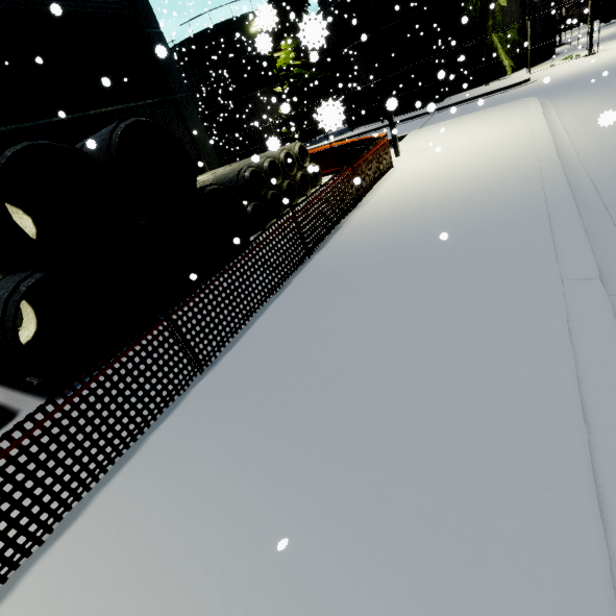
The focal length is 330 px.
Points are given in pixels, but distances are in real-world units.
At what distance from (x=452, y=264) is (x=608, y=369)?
2.45 meters

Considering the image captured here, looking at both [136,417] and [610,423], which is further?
[136,417]

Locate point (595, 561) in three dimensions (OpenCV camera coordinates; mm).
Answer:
(1536, 1351, 1789)

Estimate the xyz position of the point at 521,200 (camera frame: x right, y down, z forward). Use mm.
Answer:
(3767, -1894, 5857)

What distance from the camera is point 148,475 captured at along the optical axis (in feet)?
10.9

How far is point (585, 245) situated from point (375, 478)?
387cm

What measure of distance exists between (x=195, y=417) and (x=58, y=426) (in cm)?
127

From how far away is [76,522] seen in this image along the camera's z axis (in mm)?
3149

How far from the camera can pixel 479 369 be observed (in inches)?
121

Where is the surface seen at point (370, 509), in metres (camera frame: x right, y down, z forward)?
(0.44, 1.43, 2.38)

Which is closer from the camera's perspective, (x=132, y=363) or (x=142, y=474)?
(x=142, y=474)

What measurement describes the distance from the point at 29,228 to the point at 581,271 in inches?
454

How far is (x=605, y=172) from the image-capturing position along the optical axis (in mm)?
6321

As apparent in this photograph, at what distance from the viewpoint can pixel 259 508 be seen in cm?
266

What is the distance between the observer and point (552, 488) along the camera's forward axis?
2130 mm

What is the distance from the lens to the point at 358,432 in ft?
9.74

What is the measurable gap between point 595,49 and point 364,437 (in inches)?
1271

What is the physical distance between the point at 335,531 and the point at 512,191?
6.63 m

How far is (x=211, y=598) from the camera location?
7.33 ft

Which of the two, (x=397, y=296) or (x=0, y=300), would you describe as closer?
(x=397, y=296)

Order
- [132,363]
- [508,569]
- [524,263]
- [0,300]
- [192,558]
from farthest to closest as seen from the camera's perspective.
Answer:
[0,300] > [524,263] > [132,363] > [192,558] > [508,569]

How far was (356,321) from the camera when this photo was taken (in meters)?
4.38

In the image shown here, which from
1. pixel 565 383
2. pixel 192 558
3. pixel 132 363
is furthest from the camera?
pixel 132 363
